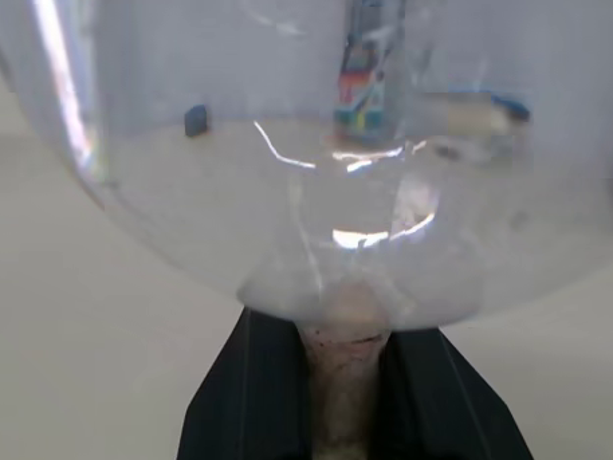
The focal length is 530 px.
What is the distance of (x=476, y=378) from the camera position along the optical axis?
0.228 ft

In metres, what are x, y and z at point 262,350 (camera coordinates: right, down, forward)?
(-0.006, 0.016, 0.068)

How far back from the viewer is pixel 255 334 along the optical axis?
0.230 feet

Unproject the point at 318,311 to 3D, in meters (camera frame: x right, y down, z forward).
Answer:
(0.002, 0.011, 0.071)

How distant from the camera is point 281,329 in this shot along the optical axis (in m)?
0.071

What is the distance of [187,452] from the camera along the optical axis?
2.32 inches

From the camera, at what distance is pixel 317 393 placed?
72 mm

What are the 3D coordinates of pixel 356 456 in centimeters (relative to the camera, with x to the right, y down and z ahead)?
(0.7, 3.3, 7.7)

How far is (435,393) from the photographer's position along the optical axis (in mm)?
65

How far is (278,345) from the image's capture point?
0.068m

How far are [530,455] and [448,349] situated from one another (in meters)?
0.016

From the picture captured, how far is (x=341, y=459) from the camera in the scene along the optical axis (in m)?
0.077

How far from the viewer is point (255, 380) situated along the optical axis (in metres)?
0.063
